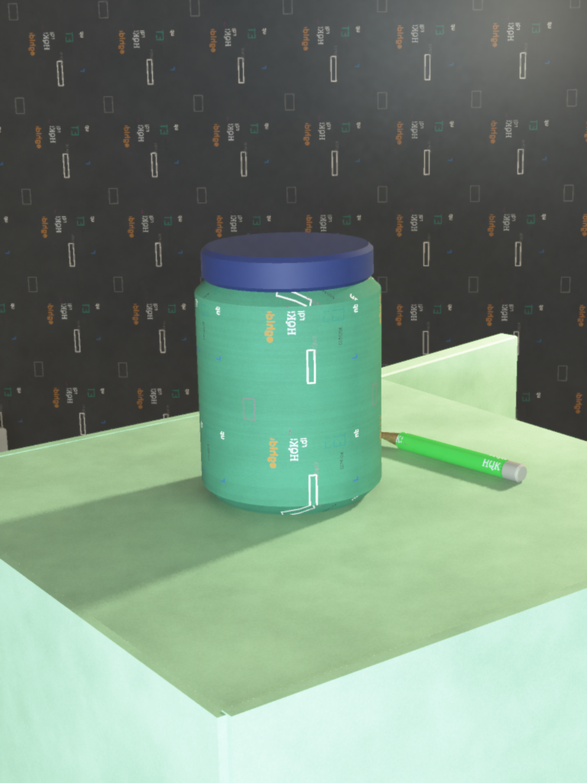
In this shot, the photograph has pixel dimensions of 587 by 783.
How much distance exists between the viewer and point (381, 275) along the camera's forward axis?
301.4 centimetres

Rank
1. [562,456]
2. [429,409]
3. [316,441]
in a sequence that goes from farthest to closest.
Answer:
1. [429,409]
2. [562,456]
3. [316,441]

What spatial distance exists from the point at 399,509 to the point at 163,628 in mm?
151

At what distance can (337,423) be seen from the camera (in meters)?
0.581

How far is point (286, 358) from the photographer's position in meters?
0.567

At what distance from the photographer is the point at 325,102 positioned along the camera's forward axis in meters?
2.926

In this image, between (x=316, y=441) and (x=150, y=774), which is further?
(x=316, y=441)

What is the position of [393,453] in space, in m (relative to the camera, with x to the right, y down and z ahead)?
(0.050, 0.032, 0.674)

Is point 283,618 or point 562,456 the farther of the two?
point 562,456

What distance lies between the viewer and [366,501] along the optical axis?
607mm

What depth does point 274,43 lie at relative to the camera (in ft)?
9.531

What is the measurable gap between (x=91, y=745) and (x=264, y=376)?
0.551 ft

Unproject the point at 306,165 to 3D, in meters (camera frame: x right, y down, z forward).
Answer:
(0.030, -0.503, 2.967)

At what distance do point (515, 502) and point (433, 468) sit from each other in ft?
0.197

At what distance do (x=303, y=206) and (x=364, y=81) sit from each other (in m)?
0.306

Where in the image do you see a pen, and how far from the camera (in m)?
(458,456), 0.649 m

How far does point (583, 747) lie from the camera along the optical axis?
52.6cm

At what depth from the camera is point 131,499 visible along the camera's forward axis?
61.6 cm
